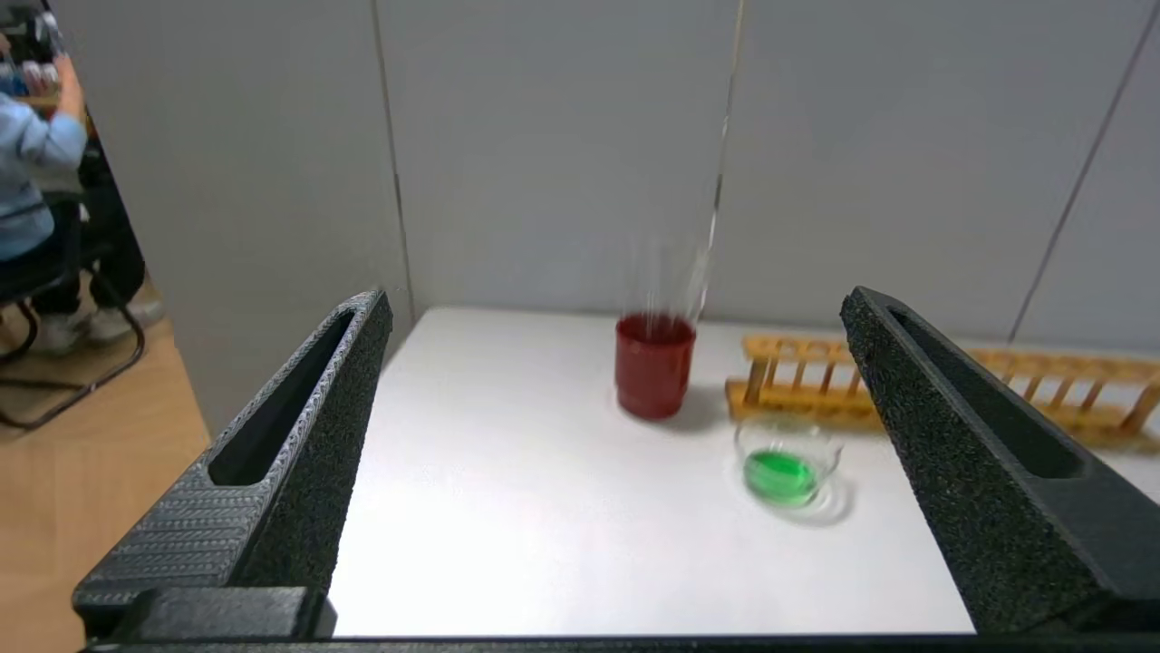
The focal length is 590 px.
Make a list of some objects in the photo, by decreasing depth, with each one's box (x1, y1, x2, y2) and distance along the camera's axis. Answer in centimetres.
wooden test tube rack: [726, 335, 1160, 453]; 65.5 cm
red cup: [615, 313, 696, 420]; 56.1 cm
clear glass bowl: [734, 415, 842, 507]; 53.1 cm

